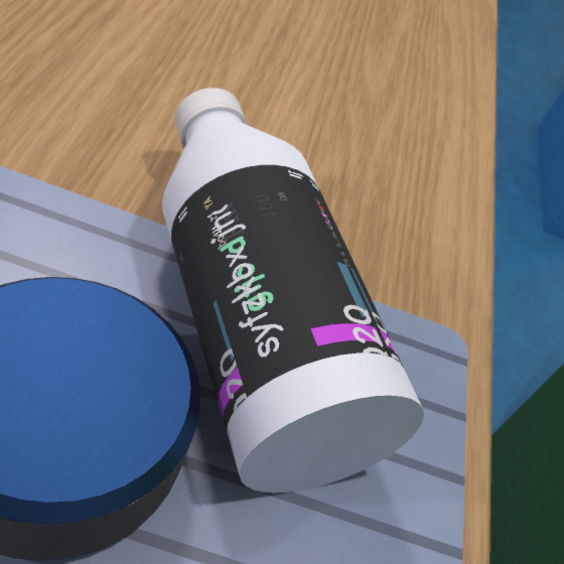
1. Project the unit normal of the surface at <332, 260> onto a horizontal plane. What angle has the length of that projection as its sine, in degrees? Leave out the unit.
18
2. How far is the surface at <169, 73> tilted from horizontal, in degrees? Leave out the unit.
0
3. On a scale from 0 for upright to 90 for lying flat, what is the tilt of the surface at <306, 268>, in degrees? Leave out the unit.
86
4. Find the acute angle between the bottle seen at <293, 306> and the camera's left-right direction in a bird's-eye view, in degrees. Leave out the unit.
72
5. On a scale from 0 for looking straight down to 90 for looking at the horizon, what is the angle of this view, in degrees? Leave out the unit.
44
